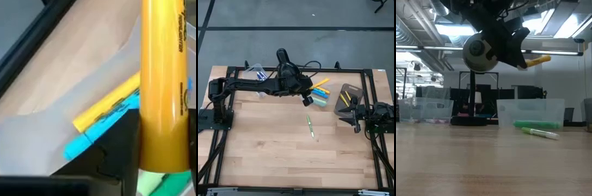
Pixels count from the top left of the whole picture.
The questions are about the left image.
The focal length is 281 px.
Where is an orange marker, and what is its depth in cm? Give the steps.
Position in the image: (164, 19)
Edges: (141, 45), (186, 45)
Apparent size = 186 - 141 = 45 px
Actual size ≈ 1.8 cm
Depth = focal length × actual size / apparent size = 281 × 1.8 / 45 = 11.2 cm
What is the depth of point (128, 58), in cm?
31.3
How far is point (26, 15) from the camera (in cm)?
162.4
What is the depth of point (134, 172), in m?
0.088
